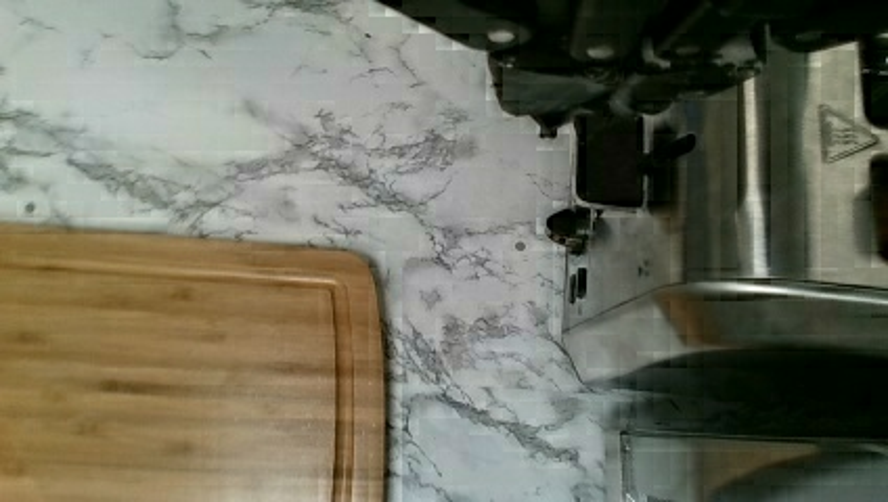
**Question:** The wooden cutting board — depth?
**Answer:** Its depth is about 34.7 cm.

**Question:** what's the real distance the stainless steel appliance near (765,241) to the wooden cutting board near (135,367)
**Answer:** It's about 31.1 cm.

